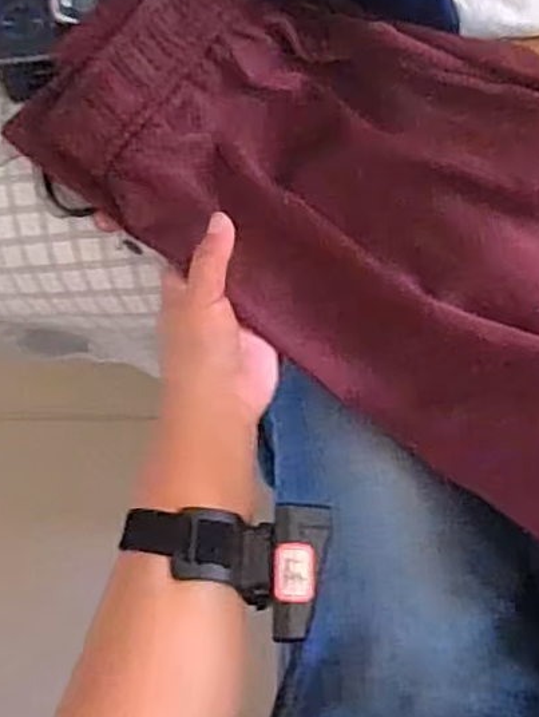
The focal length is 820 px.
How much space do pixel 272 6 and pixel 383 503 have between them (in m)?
0.317

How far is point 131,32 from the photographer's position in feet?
1.621

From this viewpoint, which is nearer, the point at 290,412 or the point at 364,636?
the point at 364,636

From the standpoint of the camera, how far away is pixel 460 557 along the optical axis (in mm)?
509

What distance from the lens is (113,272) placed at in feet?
1.852

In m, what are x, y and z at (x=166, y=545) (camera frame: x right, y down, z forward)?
(-0.049, 0.091, 0.404)

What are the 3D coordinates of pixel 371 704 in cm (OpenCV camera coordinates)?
(6.2, 21.1, 49.5)

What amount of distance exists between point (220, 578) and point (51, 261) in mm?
271

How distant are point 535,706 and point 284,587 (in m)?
0.183

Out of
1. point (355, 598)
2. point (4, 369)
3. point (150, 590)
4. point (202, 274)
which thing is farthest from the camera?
point (4, 369)

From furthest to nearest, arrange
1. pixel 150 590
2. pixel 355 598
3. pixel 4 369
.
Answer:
pixel 4 369 → pixel 355 598 → pixel 150 590

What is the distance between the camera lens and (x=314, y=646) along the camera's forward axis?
52.6cm

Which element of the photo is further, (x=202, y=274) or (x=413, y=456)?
(x=413, y=456)

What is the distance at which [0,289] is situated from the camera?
593 millimetres

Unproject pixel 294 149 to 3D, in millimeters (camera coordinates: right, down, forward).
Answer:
(17, -132, 518)

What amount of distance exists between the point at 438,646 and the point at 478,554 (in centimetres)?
6.2

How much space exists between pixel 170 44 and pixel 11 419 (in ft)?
3.440

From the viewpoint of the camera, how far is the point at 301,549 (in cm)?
42.6

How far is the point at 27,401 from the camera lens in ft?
4.739

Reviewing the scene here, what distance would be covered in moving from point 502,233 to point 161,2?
0.250 metres

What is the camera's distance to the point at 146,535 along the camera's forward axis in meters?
0.408

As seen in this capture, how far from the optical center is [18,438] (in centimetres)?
144.0

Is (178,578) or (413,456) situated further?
(413,456)
